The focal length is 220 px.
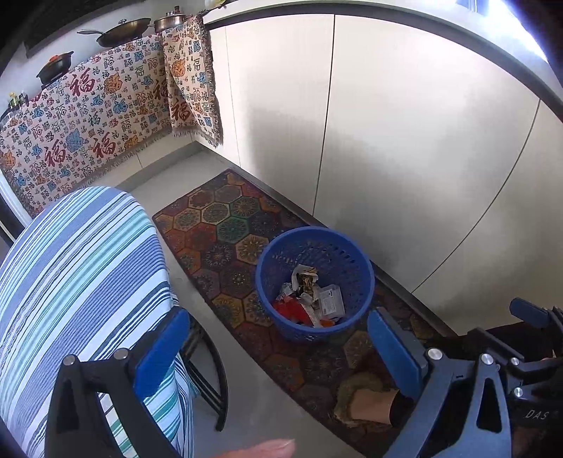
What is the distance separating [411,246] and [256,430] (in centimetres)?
63.0

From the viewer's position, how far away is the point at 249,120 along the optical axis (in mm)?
654

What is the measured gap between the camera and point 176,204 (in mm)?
925

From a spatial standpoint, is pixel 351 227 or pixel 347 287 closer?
pixel 347 287

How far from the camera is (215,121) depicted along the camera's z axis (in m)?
0.78

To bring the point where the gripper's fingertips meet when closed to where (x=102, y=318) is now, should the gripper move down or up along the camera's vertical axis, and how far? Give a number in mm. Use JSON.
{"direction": "down", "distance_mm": 46}

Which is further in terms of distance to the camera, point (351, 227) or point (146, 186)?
point (146, 186)

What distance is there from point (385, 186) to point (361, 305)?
0.879ft

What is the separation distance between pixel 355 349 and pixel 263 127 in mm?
740

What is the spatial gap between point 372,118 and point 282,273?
1.474 feet

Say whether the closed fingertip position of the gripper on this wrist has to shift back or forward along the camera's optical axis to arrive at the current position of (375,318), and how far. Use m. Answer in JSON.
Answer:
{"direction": "back", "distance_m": 0.031}

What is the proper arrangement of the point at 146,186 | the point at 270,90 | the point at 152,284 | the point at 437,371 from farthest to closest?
the point at 146,186, the point at 270,90, the point at 152,284, the point at 437,371

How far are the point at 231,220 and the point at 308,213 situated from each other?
12.12 inches

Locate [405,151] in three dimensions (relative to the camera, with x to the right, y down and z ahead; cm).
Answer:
(25.2, -18.5, 34.9)

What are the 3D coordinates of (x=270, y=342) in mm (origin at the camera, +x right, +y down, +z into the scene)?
(-23, 278, 576)

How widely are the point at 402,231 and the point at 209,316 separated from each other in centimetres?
59.5

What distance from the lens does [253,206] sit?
0.90 metres

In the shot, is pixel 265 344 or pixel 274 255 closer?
pixel 274 255

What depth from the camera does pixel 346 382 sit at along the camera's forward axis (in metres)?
0.43

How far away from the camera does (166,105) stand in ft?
2.67

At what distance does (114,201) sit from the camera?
0.28m

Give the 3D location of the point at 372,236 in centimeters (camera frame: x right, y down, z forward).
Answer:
(25.9, -2.4, 55.7)

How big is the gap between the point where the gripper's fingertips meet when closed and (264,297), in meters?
0.28

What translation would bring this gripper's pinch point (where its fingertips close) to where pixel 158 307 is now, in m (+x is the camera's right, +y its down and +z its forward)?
(-0.119, 0.027, 0.055)

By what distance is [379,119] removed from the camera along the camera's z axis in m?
0.35

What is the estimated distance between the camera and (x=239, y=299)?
2.156 ft

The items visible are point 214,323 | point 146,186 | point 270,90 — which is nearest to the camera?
point 270,90
